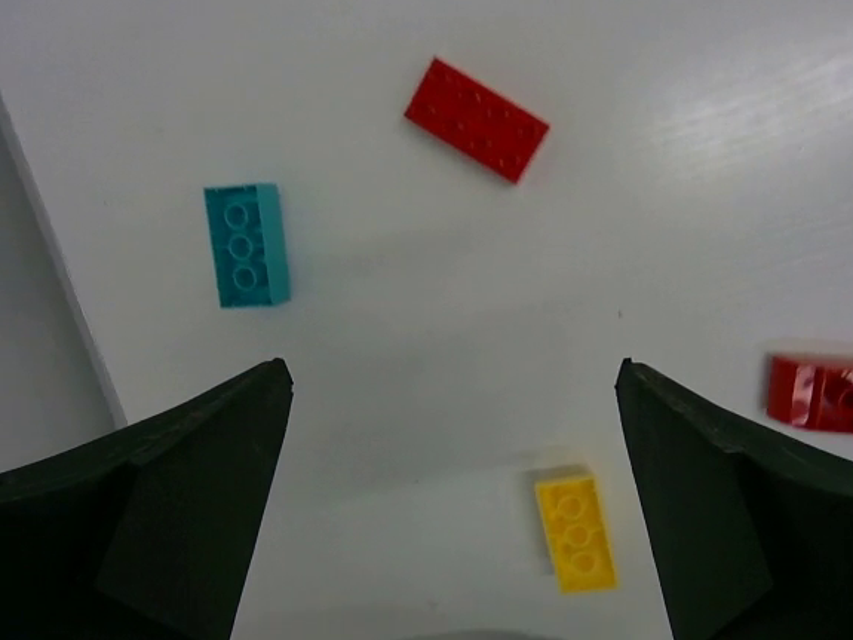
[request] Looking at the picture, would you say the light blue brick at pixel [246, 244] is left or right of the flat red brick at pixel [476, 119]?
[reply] left
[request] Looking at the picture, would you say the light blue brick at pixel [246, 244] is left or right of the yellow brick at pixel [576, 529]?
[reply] left
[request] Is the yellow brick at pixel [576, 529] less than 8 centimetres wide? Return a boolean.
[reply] true
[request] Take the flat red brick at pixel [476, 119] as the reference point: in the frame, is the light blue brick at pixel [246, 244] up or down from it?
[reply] down
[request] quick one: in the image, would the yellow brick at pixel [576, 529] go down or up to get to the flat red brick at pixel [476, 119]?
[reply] up
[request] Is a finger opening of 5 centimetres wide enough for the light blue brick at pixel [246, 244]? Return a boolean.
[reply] true
